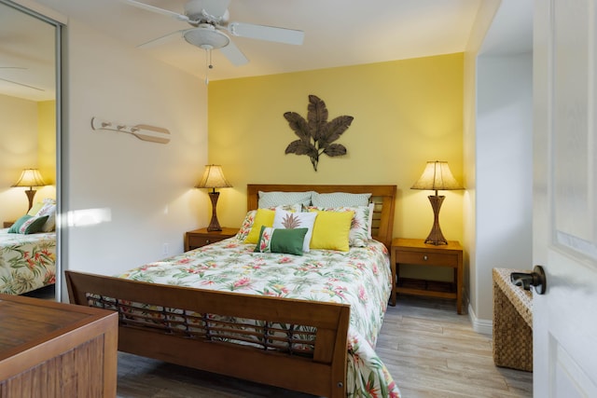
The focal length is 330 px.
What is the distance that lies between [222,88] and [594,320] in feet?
14.1

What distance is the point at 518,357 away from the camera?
211 cm

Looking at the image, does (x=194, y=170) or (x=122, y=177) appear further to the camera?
(x=194, y=170)

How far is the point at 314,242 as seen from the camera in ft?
9.64

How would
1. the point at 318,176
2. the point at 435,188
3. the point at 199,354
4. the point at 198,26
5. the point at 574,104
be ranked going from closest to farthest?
1. the point at 574,104
2. the point at 199,354
3. the point at 198,26
4. the point at 435,188
5. the point at 318,176

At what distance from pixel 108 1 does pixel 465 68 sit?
3140 millimetres

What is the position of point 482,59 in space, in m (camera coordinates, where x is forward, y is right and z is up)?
(2.61, 1.47, 1.11)

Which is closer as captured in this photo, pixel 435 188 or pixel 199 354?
pixel 199 354

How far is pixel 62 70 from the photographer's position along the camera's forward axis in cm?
263

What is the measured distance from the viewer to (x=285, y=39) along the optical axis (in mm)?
2146

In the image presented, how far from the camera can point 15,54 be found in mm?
2328

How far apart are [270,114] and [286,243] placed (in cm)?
194

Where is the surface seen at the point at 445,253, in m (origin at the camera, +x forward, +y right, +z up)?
(2.98, 1.34, -0.49)

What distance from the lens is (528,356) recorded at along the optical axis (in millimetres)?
2092

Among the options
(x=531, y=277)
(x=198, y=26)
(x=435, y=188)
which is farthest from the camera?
(x=435, y=188)

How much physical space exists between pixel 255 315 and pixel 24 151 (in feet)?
7.09

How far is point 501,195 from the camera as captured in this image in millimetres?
2605

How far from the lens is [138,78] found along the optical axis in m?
3.29

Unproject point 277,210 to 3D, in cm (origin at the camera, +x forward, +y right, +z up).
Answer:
(313, -20, -11)

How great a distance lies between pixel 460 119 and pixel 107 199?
351cm

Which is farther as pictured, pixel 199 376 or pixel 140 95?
pixel 140 95

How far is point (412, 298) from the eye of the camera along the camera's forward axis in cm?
342

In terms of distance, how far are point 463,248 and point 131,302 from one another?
114 inches
